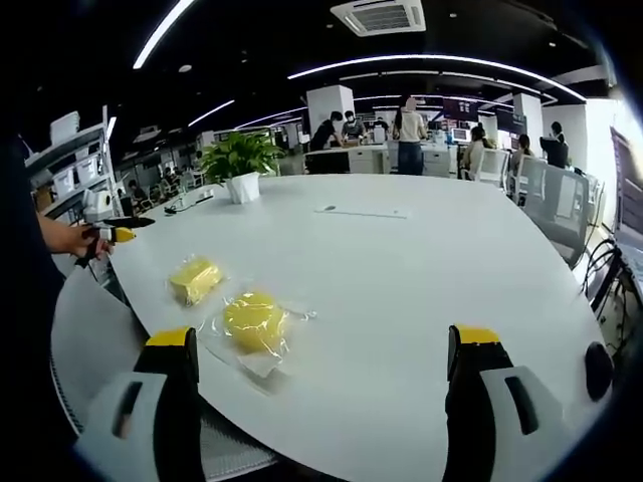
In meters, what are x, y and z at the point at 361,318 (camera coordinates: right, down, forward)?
(0.052, 0.109, 0.269)

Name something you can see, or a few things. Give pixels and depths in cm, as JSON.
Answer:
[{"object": "tabletop", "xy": [402, 261], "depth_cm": 37.9}]

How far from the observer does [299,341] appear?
24.4cm

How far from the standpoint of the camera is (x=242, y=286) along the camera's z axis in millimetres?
360

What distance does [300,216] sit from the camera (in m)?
0.661

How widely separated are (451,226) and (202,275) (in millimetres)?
587

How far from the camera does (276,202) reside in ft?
2.814

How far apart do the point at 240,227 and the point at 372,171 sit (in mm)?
2821

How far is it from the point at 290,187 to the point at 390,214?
661 millimetres

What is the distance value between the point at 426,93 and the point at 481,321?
6177mm

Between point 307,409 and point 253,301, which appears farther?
point 253,301

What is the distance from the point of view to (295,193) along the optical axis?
96.0 cm

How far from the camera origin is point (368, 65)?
10.852 ft

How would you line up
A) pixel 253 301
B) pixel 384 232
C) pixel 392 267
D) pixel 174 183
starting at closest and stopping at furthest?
1. pixel 253 301
2. pixel 392 267
3. pixel 384 232
4. pixel 174 183

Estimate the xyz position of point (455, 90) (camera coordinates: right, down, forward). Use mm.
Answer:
(3491, -3884, 3713)

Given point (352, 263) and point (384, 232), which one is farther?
point (384, 232)

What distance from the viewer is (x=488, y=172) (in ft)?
5.436

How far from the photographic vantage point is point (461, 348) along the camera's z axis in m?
0.069
